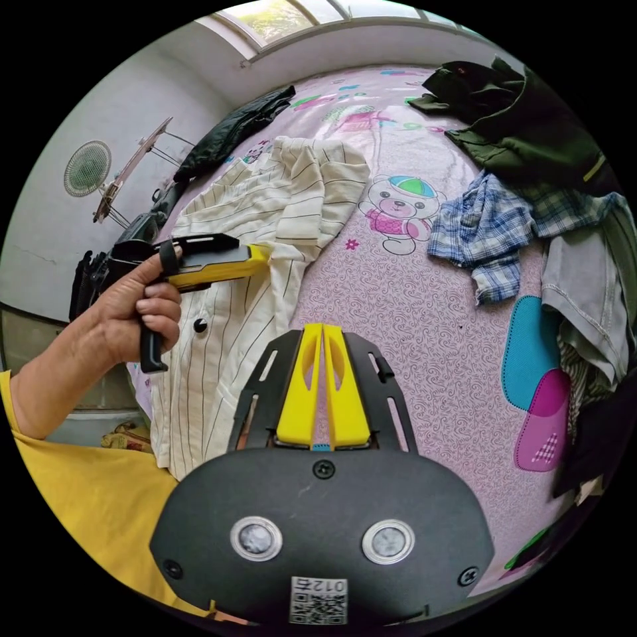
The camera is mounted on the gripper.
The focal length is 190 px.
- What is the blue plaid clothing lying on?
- the pink bedsheet
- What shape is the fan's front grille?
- round
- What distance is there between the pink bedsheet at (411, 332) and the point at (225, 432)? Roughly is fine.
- 22 centimetres
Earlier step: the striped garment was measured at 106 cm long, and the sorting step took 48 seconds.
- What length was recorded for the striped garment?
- The striped garment was recorded as 106 cm long.
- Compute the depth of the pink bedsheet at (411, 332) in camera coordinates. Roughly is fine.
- 16 centimetres
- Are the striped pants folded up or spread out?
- spread out
